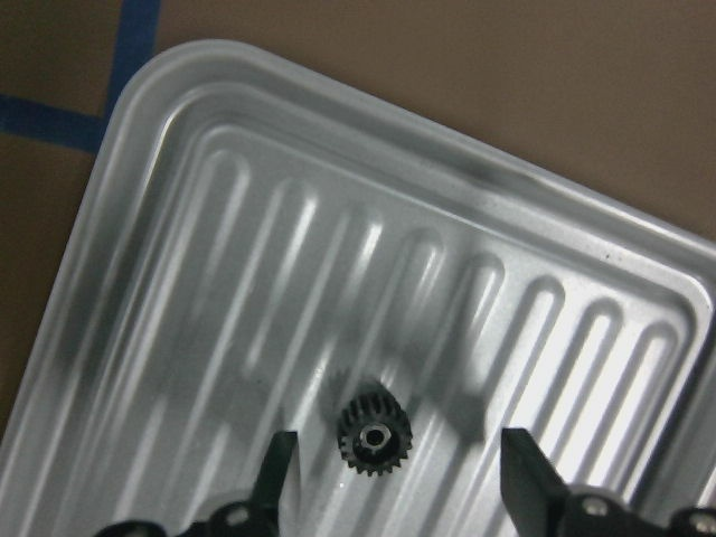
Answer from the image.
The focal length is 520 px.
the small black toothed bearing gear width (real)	2.2 centimetres.
